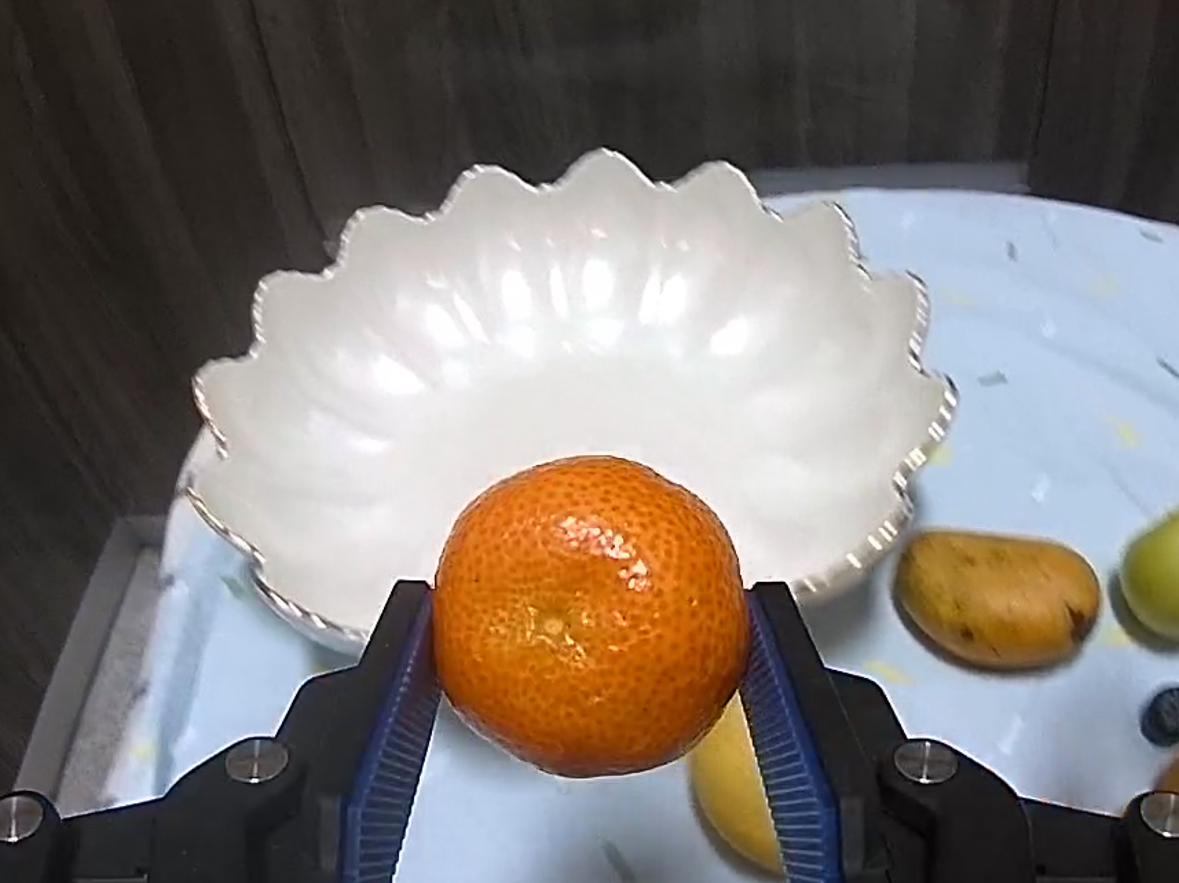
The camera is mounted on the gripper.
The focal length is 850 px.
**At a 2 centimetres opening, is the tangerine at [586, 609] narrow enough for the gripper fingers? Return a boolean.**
false

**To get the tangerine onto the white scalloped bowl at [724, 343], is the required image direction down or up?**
up

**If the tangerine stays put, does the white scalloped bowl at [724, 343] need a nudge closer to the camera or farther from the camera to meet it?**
closer

